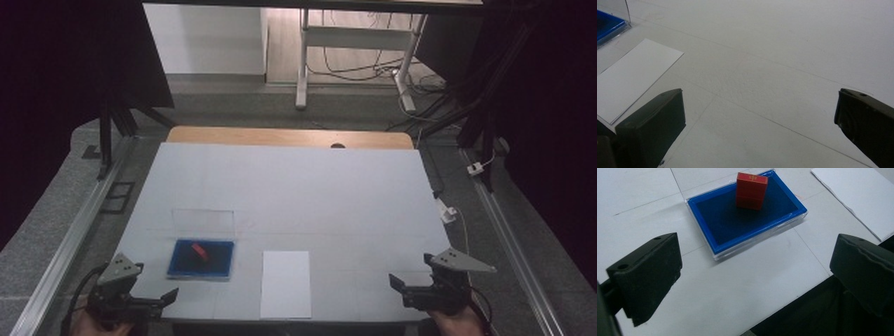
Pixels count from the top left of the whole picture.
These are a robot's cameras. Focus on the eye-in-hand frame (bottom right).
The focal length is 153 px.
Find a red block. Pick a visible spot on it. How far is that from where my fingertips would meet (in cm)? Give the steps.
Where the fingertips would meet: pixel (752, 245), depth ~ 10.8 cm
Red block: pixel (751, 190), depth ~ 16.5 cm
Ahead = object depth - fingertip depth = 16.5 - 10.8 = 5.7 cm
Right of the fingertips ~ 0.2 cm
Down from the fingertips ~ -6.3 cm
Straight-line distance = sqrt(ahead**2 + right**2 + down**2) = sqrt(5.7**2 + 0.2**2 + (-6.3)**2) = 8.5 cm
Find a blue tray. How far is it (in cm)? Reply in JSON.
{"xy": [712, 236], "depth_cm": 17.5}
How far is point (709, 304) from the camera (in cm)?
15.8
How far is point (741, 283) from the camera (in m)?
0.170
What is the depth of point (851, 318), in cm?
16.5
